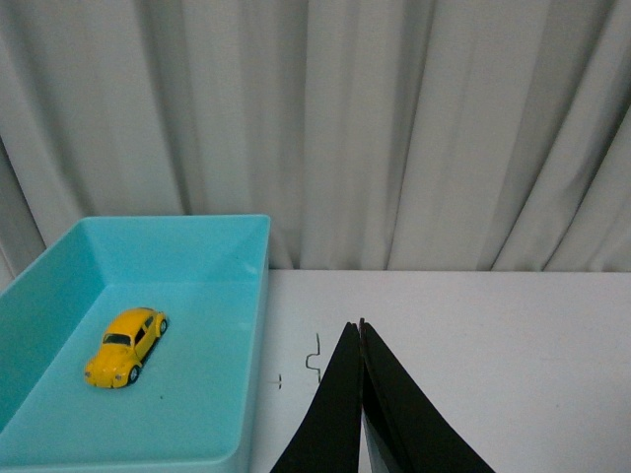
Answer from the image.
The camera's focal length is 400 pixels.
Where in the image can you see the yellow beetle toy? column 125, row 346
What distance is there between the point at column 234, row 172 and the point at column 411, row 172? 22 cm
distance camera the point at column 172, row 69 43 cm
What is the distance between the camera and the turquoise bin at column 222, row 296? 52 cm
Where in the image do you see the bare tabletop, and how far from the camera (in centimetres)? column 473, row 335, 47 cm
